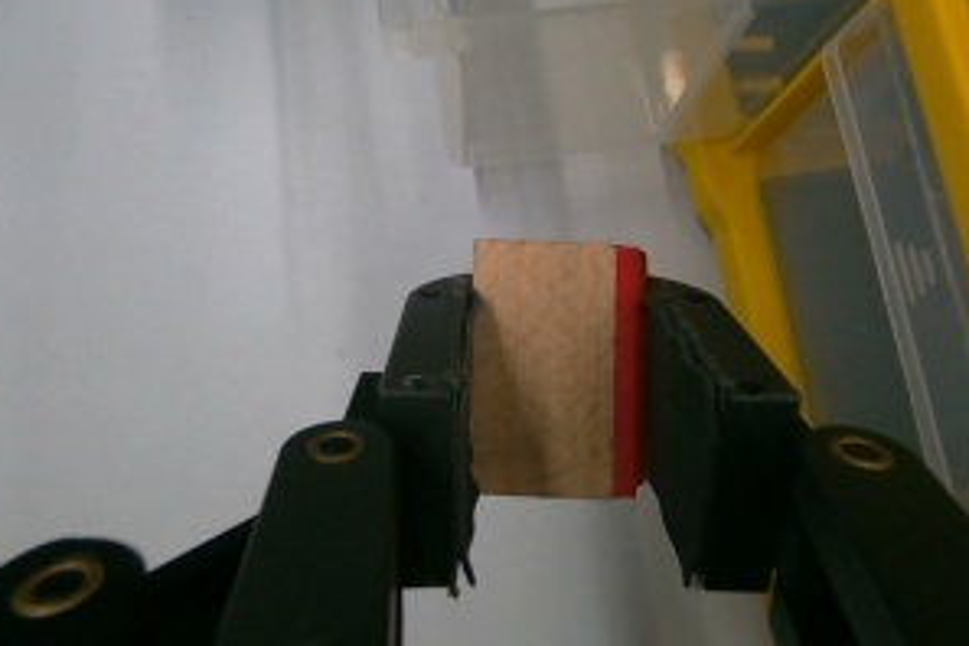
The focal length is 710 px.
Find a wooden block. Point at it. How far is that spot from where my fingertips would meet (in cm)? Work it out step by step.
Where the fingertips would meet: pixel (541, 321), depth ≈ 11.2 cm
Wooden block: pixel (559, 288), depth ≈ 8.2 cm
Ahead = object depth - fingertip depth = 8.2 - 11.2 = -3.0 cm
Right of the fingertips ≈ 0.0 cm
Down from the fingertips ≈ -0.6 cm
Total distance = √(ahead² + right² + down²) = √((-3.0)² + 0.0² + (-0.6)²) = 3.1 cm
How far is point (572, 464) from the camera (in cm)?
8.0
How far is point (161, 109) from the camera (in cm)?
24.5
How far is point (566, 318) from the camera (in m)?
0.082
